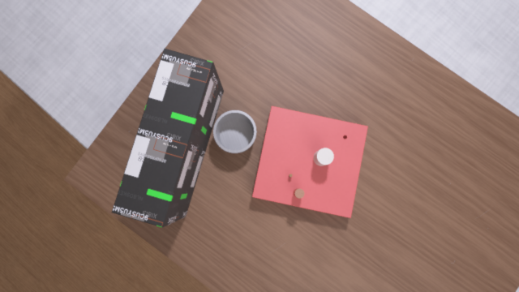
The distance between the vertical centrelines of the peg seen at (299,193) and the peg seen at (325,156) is 0.055 metres.
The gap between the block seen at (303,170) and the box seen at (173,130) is 0.070 metres.
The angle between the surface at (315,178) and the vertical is 90 deg.
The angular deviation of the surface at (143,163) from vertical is 90 deg.
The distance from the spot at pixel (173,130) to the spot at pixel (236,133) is 0.142 metres.
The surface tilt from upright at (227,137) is 90 deg.
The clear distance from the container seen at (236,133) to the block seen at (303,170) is 0.012 metres.
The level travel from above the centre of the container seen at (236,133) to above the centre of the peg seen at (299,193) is 0.114 metres.
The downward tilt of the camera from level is 85 deg.
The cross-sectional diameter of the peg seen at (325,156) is 0.021 metres.
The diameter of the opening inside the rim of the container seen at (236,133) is 0.050 metres.
